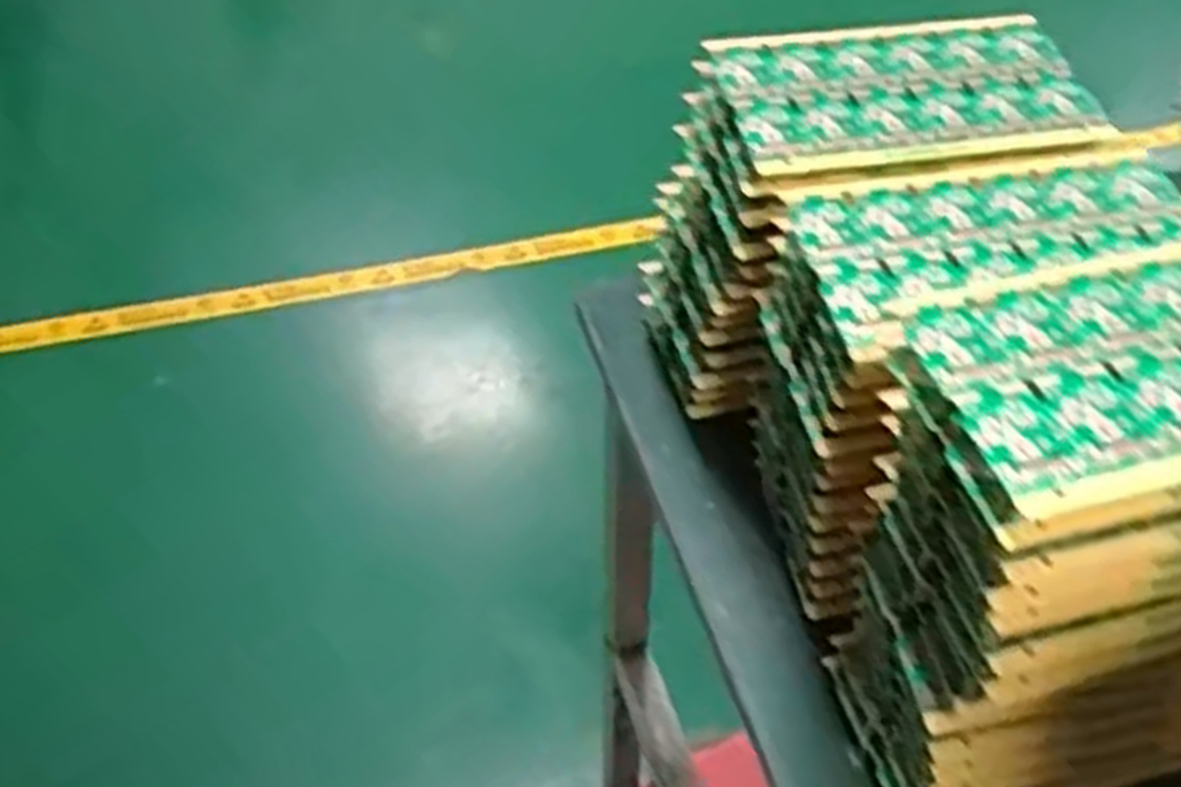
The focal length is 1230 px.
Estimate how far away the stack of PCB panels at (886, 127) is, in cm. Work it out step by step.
Opposite edges: (652, 340), (1058, 45)
True size ≈ 26.2 cm
Size in pixels = √((1058 − 652)² + (340 − 45)²) = 502 px
Depth = focal length × true size / size in pixels = 1230 × 26.2 / 502 = 64.2 cm
